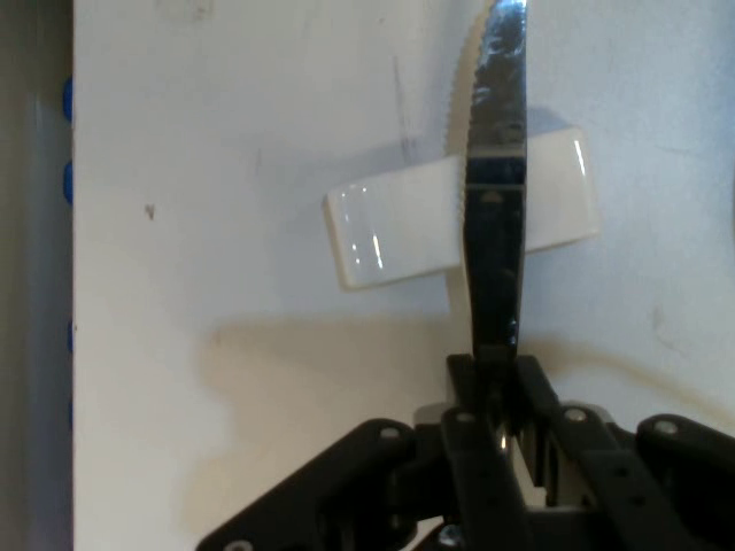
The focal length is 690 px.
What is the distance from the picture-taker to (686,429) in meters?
0.134

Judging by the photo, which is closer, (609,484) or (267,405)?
(609,484)

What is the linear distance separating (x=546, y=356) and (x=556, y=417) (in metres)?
0.070

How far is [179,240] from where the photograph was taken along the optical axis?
22.2cm

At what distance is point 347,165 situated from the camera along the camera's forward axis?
21.3 centimetres

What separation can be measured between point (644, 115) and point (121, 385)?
0.181 m

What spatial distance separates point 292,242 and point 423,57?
2.69 inches

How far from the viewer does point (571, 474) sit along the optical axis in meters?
0.121

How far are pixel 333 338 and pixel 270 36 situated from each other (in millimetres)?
95

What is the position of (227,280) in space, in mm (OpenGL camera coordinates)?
(-44, -2, -220)

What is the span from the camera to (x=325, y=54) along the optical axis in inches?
8.34

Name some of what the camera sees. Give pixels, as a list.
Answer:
- silver serrated table knife [497, 172]

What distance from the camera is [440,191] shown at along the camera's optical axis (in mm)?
202

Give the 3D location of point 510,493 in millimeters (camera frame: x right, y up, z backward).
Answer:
(22, -33, -106)

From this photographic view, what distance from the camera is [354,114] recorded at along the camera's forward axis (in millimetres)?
212

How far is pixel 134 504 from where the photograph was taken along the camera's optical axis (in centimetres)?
22.8
